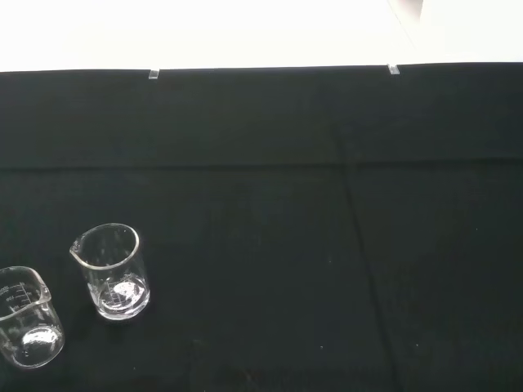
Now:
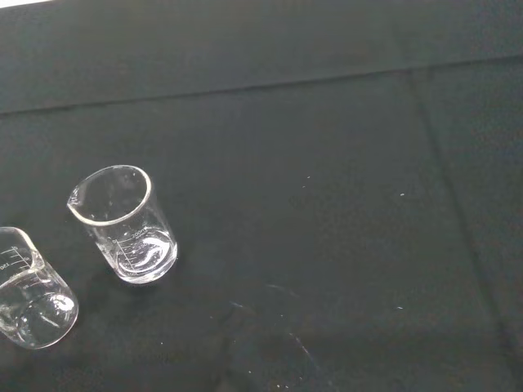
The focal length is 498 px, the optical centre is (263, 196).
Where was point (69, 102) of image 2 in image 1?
[62, 165]
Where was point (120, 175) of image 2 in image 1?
[113, 231]
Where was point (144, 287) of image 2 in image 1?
[120, 324]
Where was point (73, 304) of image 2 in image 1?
[61, 333]
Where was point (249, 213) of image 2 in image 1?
[210, 268]
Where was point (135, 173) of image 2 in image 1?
[126, 230]
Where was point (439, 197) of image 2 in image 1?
[357, 266]
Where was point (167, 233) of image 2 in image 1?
[142, 280]
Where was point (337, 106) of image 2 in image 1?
[285, 188]
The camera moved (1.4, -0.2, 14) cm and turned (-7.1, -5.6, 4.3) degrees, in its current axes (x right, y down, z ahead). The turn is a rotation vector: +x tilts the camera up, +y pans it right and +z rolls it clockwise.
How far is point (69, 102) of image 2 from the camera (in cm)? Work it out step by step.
Match in image 1: (62, 165)
Lens distortion: small
Without the rotation = (62, 165) rotated by (7.1, 5.6, -4.3) degrees = (110, 118)
Disparity in x = 110 - 69 = 41 px
Pixels from centre = 110 - 263 = -153 px
Depth = (focal length * move right - pixels from centre * move ahead) / disparity = (498 * 1.4 - (-153) * 14) / 41 = (697.2 - (-2142)) / 41 = 2839.2 / 41 = 69.2 cm
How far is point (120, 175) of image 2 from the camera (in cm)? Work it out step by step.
Match in image 1: (113, 231)
Lens distortion: small
Without the rotation = (113, 231) rotated by (7.1, 5.6, -4.3) degrees = (166, 178)
Disparity in x = 166 - 120 = 46 px
Pixels from centre = 166 - 263 = -97 px
Depth = (focal length * move right - pixels from centre * move ahead) / disparity = (498 * 1.4 - (-97) * 14) / 46 = (697.2 - (-1358)) / 46 = 2055.2 / 46 = 44.7 cm
